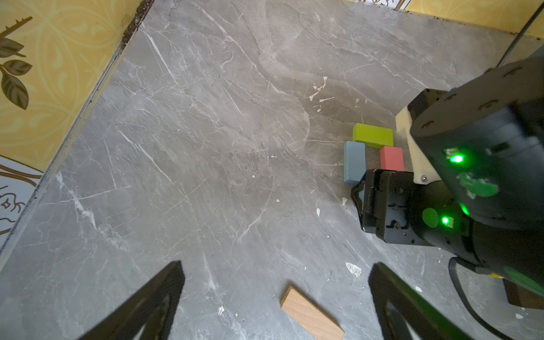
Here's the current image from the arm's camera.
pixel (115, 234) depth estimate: 0.26m
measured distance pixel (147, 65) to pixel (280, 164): 0.29m
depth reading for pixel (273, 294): 0.25m
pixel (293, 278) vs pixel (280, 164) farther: pixel (280, 164)
